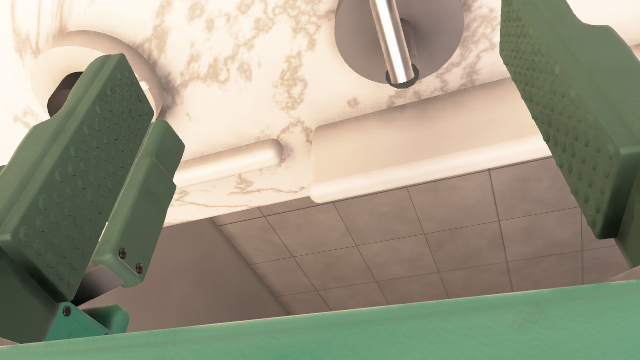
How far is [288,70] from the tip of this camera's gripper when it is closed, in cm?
35.1

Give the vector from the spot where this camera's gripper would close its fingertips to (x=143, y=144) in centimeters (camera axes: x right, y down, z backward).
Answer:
(-9.0, 1.8, -11.8)

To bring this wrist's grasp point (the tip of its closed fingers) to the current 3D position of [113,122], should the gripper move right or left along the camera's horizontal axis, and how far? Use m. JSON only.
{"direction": "left", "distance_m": 0.052}

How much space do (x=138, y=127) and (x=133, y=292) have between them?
1.543 metres

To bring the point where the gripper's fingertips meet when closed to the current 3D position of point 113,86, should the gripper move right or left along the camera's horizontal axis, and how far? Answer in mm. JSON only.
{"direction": "left", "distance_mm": 53}

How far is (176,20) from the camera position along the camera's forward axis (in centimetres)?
45.3

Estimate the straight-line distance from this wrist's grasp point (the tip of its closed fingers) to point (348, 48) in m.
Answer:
0.311

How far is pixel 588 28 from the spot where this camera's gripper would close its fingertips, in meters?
0.071

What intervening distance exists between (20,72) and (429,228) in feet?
5.702

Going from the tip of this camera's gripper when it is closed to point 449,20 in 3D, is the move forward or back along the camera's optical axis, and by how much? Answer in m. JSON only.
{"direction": "forward", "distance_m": 0.274}

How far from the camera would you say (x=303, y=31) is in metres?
0.453

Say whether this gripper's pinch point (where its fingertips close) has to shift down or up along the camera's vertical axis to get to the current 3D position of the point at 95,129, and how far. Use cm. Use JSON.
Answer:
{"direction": "down", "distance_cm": 2.4}

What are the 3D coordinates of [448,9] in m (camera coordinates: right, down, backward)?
(0.106, -0.141, -0.408)

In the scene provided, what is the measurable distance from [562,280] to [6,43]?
2.340m

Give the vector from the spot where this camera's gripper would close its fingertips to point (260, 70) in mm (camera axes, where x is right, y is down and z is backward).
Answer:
(-56, -72, -345)

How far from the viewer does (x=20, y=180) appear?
10.2 cm

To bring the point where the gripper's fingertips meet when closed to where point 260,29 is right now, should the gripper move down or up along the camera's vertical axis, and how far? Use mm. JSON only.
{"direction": "up", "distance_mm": 102}

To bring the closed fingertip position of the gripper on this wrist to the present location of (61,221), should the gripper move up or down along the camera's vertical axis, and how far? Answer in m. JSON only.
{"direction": "down", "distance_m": 0.045}

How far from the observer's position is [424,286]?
2.359 m

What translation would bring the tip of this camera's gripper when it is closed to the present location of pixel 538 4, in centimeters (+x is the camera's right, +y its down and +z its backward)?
(5.3, -0.4, 2.9)
